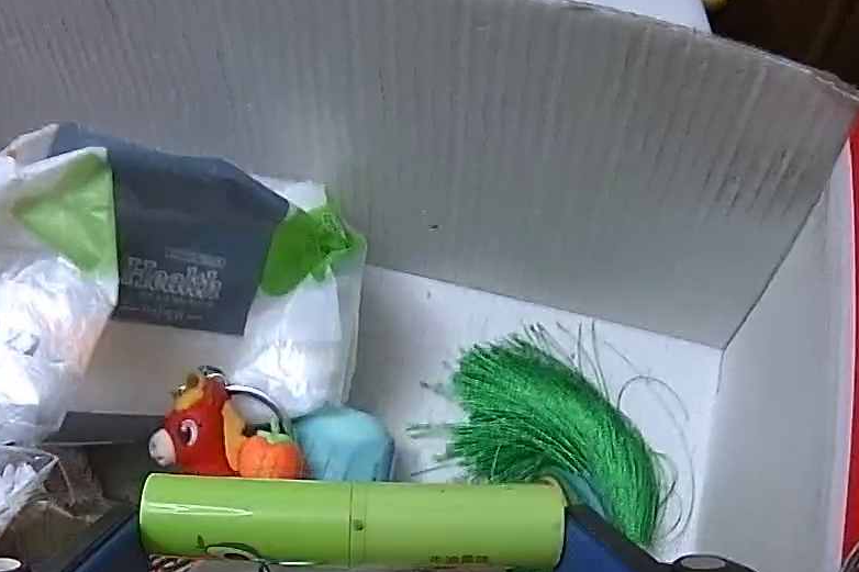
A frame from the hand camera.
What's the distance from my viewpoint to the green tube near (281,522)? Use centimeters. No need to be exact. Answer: Around 13 cm
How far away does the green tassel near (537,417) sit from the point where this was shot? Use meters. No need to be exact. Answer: Around 0.21 m
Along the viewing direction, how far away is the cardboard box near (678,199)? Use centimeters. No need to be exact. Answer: Around 19 cm
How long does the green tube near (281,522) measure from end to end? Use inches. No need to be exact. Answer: Around 3 in
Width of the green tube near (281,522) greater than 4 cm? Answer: No
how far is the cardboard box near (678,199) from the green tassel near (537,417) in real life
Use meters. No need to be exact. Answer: Around 0.07 m
